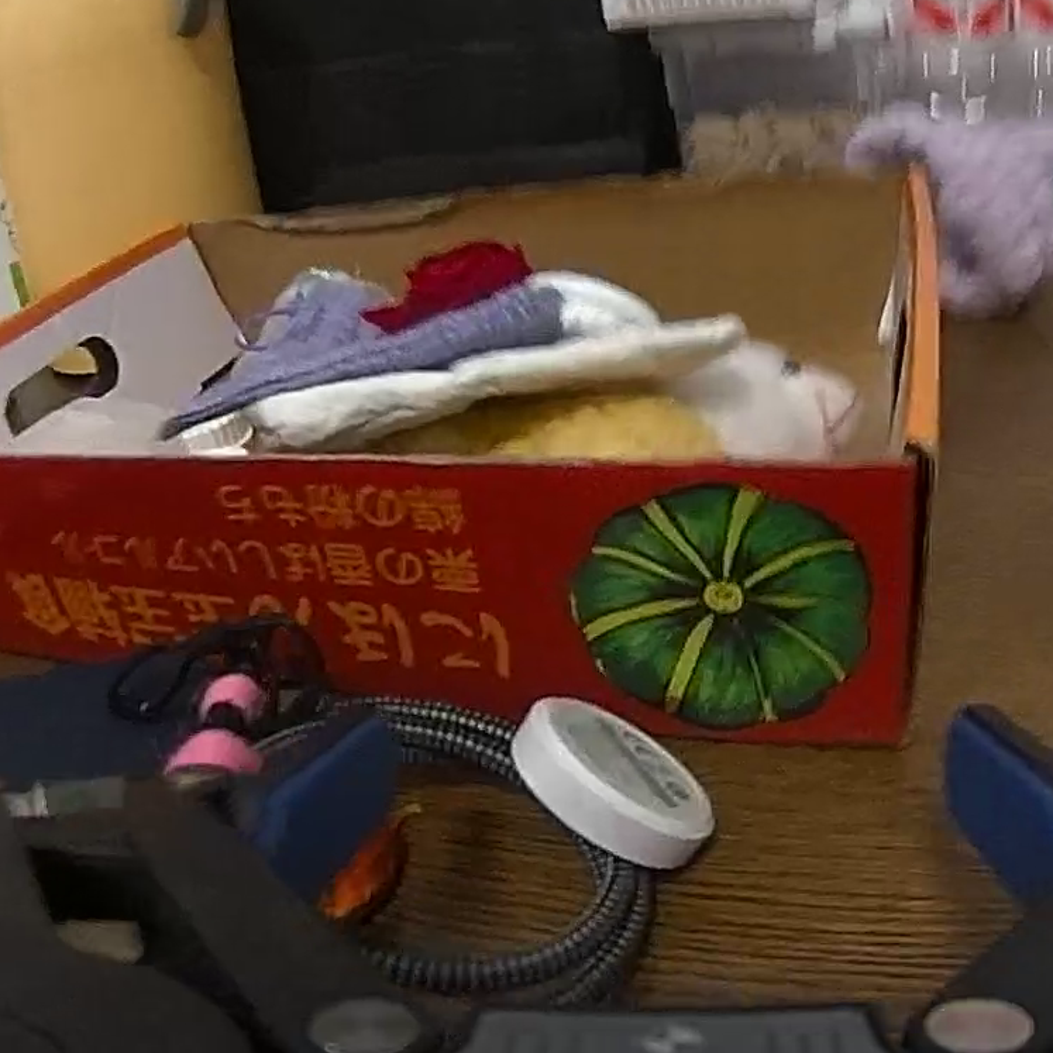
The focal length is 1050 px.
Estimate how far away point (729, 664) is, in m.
0.209
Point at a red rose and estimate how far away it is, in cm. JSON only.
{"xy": [465, 272], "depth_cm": 29.3}
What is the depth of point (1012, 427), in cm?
34.1
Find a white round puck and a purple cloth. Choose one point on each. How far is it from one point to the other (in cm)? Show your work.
White round puck: at (599, 774), depth ≈ 17.4 cm
Purple cloth: at (302, 323), depth ≈ 31.9 cm
Offset across the image ≈ 14.6 cm
Depth offset = 31.9 - 17.4 = 14.5 cm
Total distance = √(offset across the image² + depth offset²) = √(14.6² + 14.5²) = 20.6 cm
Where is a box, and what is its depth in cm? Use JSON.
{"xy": [747, 602], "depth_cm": 20.0}
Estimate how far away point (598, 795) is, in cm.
17.1
